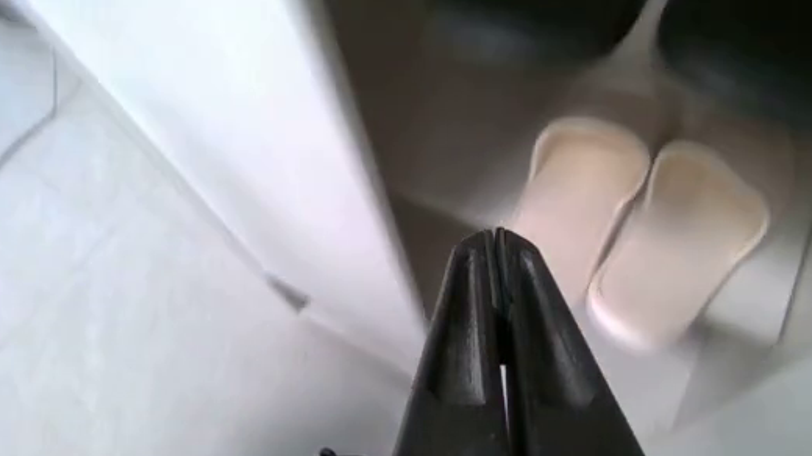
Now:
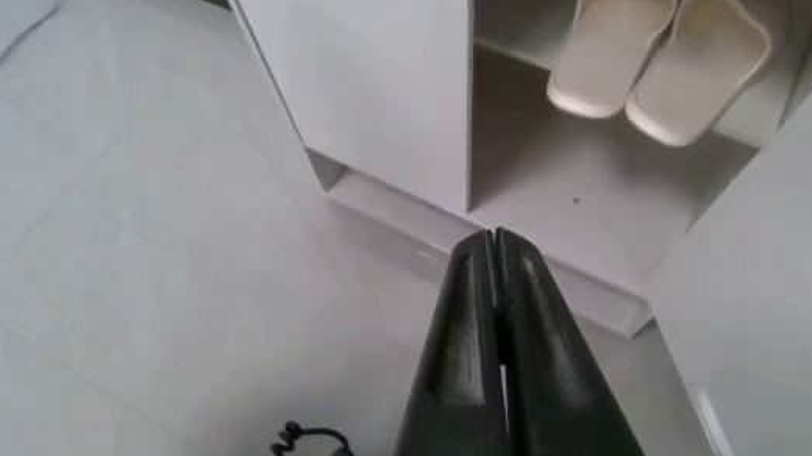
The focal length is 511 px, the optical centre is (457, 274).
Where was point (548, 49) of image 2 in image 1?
[507, 203]
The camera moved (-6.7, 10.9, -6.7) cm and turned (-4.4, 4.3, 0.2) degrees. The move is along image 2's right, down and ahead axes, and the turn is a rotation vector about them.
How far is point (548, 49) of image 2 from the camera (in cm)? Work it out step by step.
Same point in image 1: (507, 203)
Lens distortion: small
Without the rotation = (507, 203) rotated by (4.4, -4.3, -0.2) degrees = (469, 163)
Shift in y = 163 - 49 = 114 px
Pixels from centre = 163 - 274 = -111 px
Depth = (focal length · move down - pixels from centre · move ahead) / shift = (511 · 10.9 - (-111) · (-6.7)) / 114 = (5569.9 - 743.7) / 114 = 4826.2 / 114 = 42.3 cm
